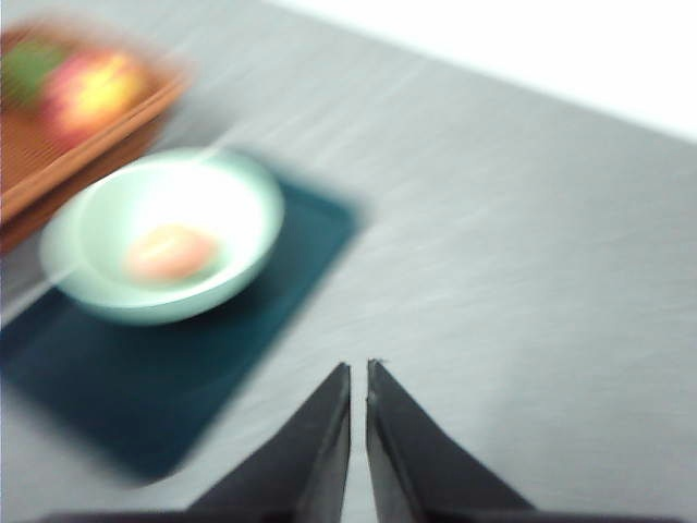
Give the position of the egg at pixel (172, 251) in the camera frame (x right, y down, z forward), in centimetres.
(-13.7, -0.7, 36.5)
Tell me the coordinates of the apple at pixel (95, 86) in the camera's frame of reference, where the axes are x right, y down, z forward, in centimetres.
(-21.6, -14.2, 40.7)
